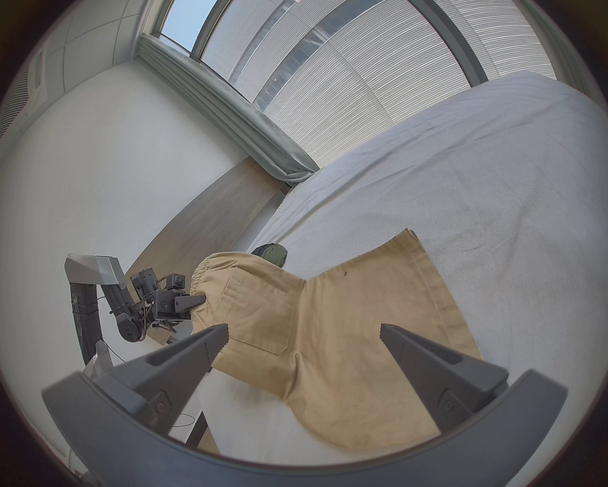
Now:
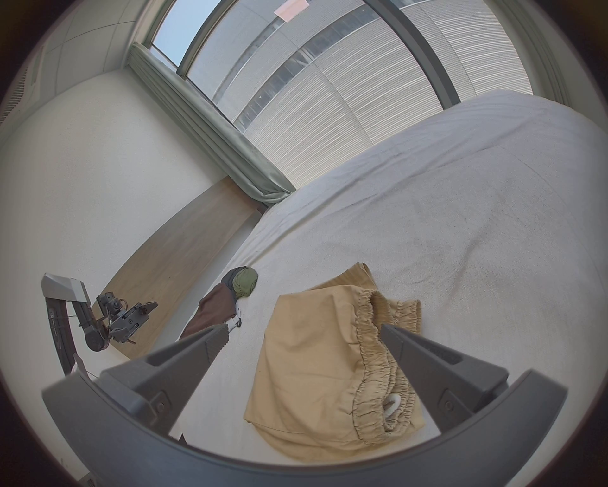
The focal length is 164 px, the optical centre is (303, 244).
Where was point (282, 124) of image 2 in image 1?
[304, 101]
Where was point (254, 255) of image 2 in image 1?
[281, 232]
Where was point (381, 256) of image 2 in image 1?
[429, 224]
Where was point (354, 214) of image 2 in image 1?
[391, 185]
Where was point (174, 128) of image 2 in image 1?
[192, 112]
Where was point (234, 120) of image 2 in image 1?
[252, 101]
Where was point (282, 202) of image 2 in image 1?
[307, 180]
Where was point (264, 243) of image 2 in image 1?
[291, 221]
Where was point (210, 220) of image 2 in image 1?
[233, 201]
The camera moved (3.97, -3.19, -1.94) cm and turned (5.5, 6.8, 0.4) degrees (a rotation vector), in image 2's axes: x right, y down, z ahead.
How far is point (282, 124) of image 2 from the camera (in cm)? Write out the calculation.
In image 1: (304, 101)
Lens distortion: too large to triangulate
Depth ≈ 106.5 cm
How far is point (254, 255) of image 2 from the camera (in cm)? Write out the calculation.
In image 1: (281, 232)
Lens distortion: small
With the camera's turn undone = (281, 232) rotated by (-5.5, -6.8, -0.4) degrees = (261, 248)
Shift in x = 261 - 254 = 7 px, too small to triangulate
Depth ≈ 74.3 cm
